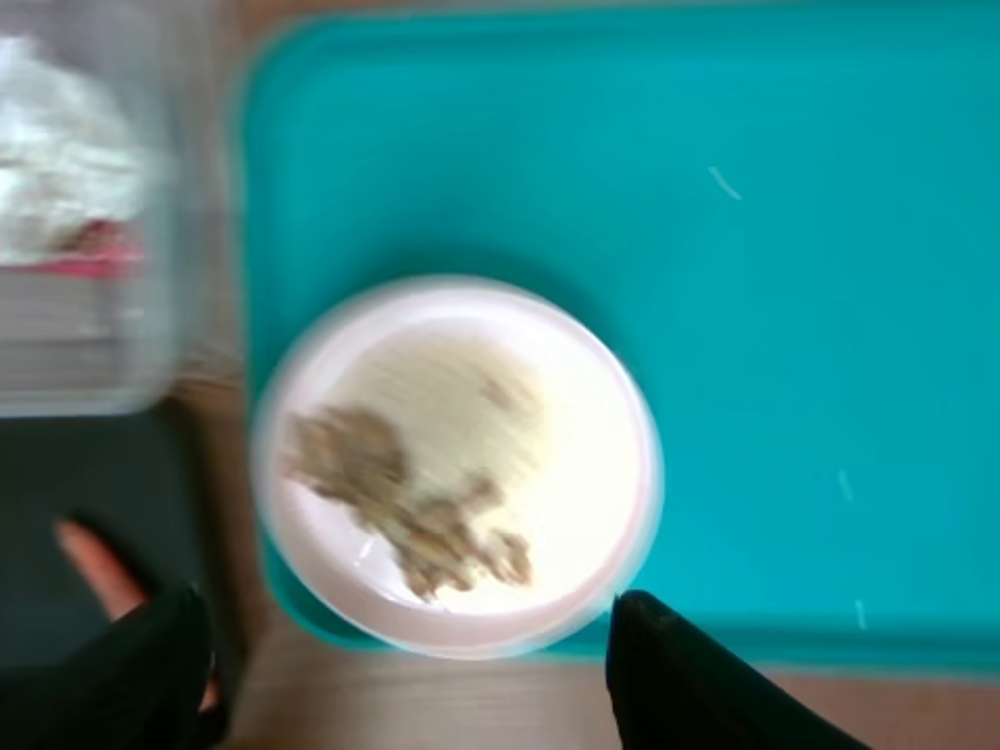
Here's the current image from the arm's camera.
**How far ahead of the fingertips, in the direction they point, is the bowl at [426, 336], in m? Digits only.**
0.221

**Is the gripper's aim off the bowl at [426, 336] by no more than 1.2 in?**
no

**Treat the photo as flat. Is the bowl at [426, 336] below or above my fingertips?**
above

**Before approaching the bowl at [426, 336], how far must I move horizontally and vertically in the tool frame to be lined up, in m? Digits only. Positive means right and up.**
0.006, -0.050

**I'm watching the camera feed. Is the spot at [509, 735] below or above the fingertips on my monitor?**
below

